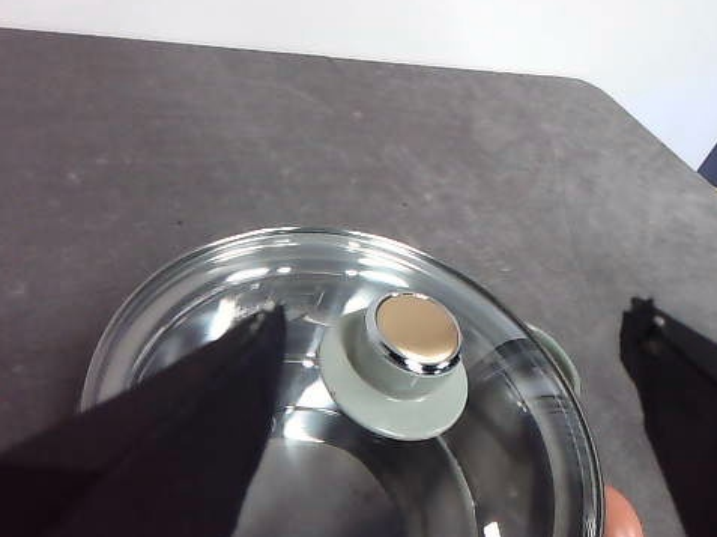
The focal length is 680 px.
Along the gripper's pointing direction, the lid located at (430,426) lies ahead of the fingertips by 0.115 m.
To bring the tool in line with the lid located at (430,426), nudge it left.
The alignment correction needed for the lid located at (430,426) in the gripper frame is 0.011 m left and 0.120 m down.
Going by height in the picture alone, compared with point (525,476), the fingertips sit higher.
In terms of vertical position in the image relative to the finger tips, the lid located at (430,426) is further down.
